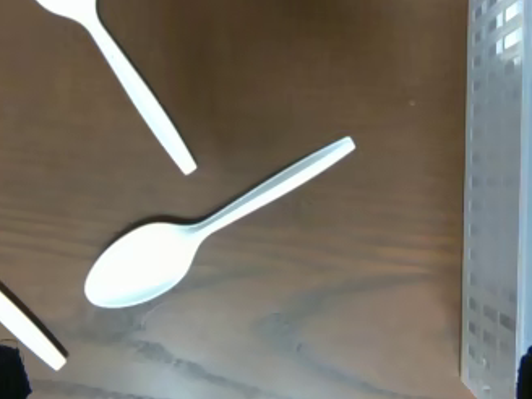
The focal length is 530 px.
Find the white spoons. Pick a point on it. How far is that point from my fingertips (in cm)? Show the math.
Where the fingertips would meet: pixel (262, 375), depth ≈ 9.5 cm
White spoons: pixel (133, 268), depth ≈ 29.4 cm
Forward = object depth − fingertip depth = 29.4 − 9.5 = 19.9 cm
Right of the fingertips ≈ -7.4 cm
Down from the fingertips ≈ 1.1 cm
Total distance = √(forward² + right² + down²) = √(19.9² + (-7.4)² + 1.1²) = 21.3 cm
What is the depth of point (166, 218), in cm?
29.7
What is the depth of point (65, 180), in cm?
29.4
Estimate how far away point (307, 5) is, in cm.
30.3
